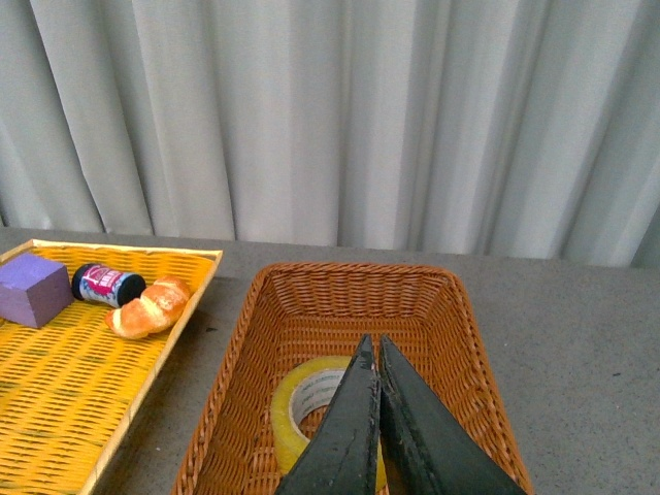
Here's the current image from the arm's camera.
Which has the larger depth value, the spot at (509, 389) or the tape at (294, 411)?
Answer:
the spot at (509, 389)
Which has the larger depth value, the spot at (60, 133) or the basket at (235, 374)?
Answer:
the spot at (60, 133)
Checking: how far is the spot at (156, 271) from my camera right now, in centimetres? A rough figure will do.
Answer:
55 cm
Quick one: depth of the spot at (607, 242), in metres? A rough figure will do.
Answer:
0.63 m
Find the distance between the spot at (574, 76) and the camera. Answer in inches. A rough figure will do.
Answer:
21 in
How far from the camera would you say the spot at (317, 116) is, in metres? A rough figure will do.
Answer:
0.57 m
